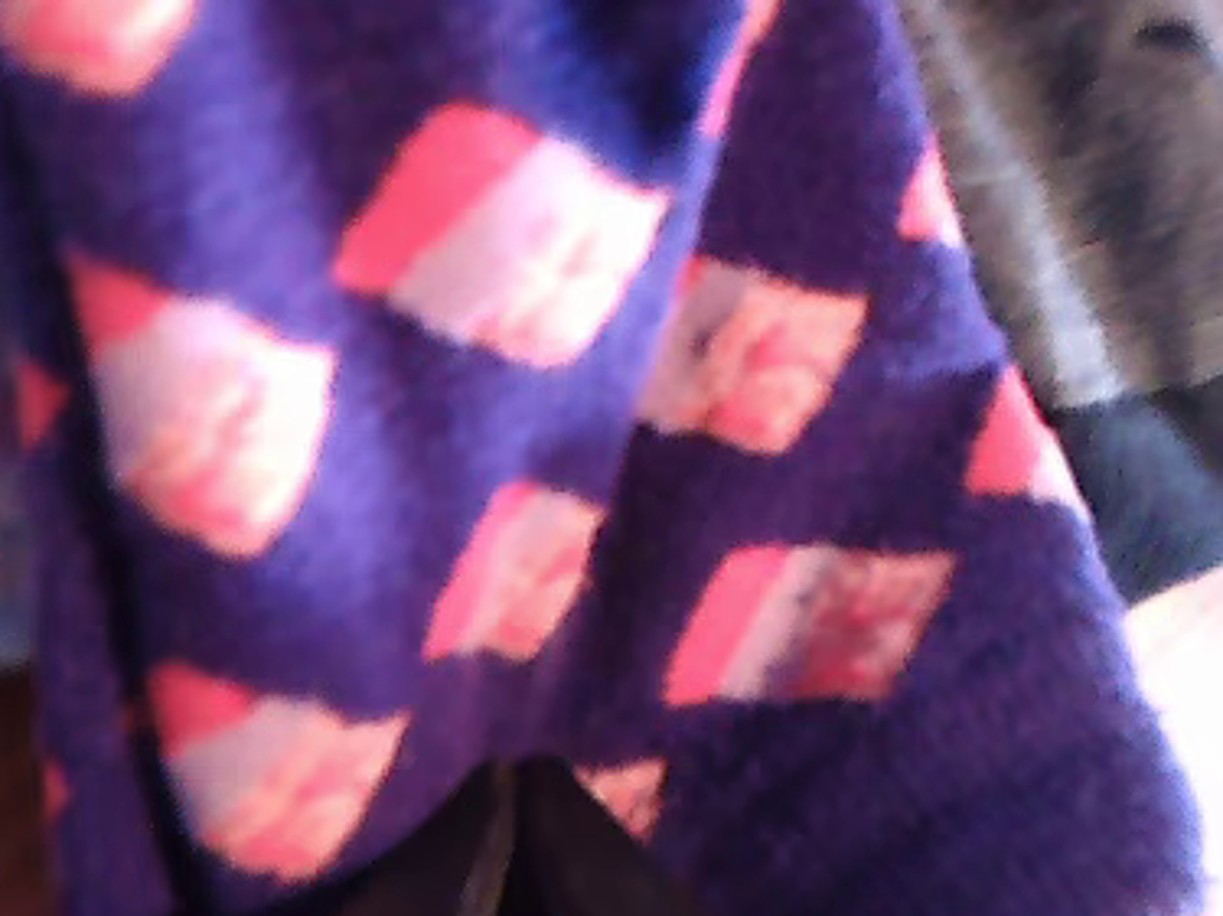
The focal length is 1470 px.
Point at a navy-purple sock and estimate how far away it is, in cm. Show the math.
Location: (481, 340)
Edges: (29, 444), (962, 255)
Span in the image = √((962 - 29)² + (444 - 255)²) = 952 px
True span ≈ 7.6 cm
Depth = focal length · true span / span in the image = 1470 · 7.6 / 952 = 11.7 cm
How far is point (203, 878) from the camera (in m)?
0.11
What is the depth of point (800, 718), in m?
0.12
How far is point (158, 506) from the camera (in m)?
0.10
